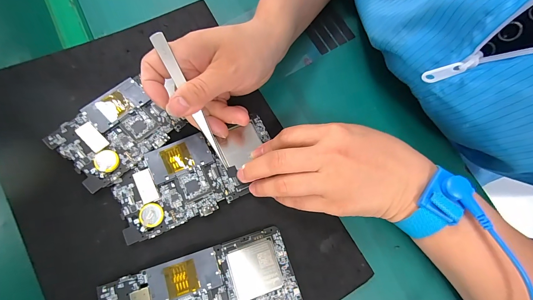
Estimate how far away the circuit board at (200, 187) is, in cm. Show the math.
Edges: (114, 198), (268, 136)
Actual size parallel to the image plane ≈ 15.8 cm
Size in the image = √((268 - 114)² + (198 - 136)²) = 166 px
Focal length ≈ 260 px
Distance = focal length × actual size / size in the image = 260 × 15.8 / 166 = 24.7 cm
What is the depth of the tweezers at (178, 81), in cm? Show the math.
Edges: (156, 32), (225, 166)
Actual size parallel to the image plane ≈ 13.0 cm
Size in the image = √((225 - 156)² + (166 - 32)²) = 151 px
Distance = focal length × actual size / size in the image = 260 × 13.0 / 151 = 22.4 cm
